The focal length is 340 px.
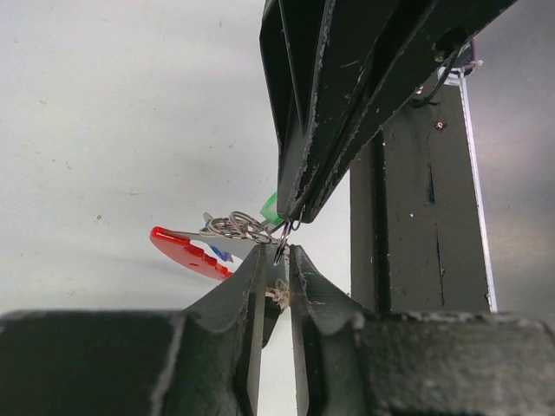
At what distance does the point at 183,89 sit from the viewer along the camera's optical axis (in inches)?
14.58

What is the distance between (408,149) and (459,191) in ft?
0.25

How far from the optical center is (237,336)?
5.2 cm

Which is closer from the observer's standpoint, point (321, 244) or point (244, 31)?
point (321, 244)

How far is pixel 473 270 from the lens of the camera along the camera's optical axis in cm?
36.8

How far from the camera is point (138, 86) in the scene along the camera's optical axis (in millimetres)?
360

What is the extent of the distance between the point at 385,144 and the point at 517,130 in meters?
0.20

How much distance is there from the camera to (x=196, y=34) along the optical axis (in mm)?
395

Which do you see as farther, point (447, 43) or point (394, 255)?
point (394, 255)

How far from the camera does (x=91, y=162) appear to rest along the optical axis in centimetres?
32.7

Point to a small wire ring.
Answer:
[281, 243]

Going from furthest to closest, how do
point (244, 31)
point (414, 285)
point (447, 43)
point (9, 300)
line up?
point (244, 31)
point (414, 285)
point (9, 300)
point (447, 43)

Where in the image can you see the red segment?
(187, 252)

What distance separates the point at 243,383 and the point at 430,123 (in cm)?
42.8

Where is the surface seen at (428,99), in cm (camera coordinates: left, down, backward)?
(-18.6, -14.0, -42.2)

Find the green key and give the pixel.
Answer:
[271, 208]

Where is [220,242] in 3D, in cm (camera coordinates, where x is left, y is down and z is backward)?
(3.2, 1.7, -17.9)

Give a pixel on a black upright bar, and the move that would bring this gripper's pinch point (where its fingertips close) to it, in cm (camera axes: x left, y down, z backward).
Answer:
(416, 216), offset (-15.3, -1.1, -22.6)

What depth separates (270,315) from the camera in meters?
0.32

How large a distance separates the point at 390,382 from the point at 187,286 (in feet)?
0.99

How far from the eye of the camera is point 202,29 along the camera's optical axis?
0.40 m
